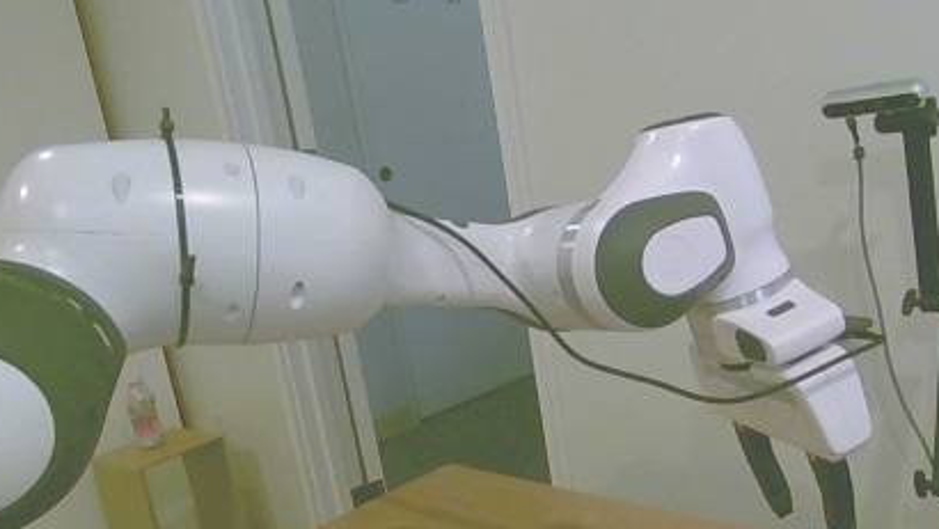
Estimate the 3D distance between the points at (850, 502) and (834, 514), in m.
0.016
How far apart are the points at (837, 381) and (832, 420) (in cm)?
2.7
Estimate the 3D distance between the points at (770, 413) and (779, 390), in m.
0.031
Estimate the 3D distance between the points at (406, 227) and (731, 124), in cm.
23.7
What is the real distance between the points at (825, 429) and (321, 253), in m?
0.352
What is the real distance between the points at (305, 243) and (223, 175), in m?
0.051
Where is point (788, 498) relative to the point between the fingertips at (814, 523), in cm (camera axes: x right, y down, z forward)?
-1.3, -1.6, 3.6
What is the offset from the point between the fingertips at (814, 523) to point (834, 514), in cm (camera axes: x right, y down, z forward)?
0.1, -1.7, -6.0
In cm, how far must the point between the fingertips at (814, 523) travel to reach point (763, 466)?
6.2
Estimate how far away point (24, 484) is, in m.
0.361
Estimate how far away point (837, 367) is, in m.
0.620
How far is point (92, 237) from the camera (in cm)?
41.3
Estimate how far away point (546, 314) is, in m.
0.663
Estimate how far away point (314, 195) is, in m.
0.462
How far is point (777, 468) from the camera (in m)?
0.774
